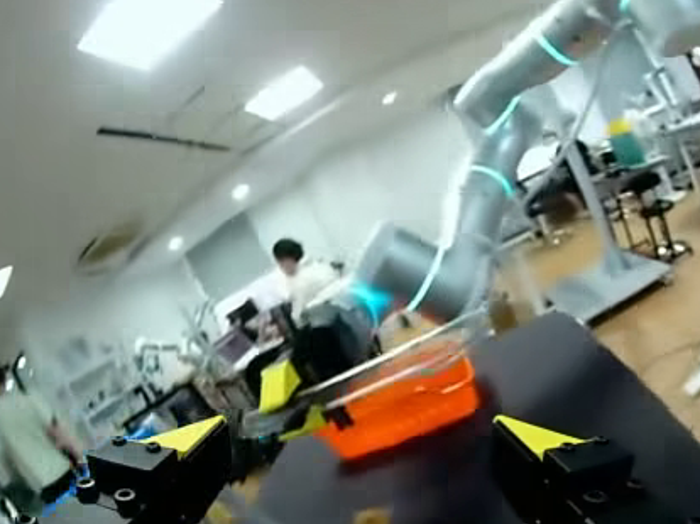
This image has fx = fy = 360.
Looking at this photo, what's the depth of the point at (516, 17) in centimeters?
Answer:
309 cm
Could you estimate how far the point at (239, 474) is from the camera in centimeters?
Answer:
136 cm
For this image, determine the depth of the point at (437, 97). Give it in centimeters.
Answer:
498 cm
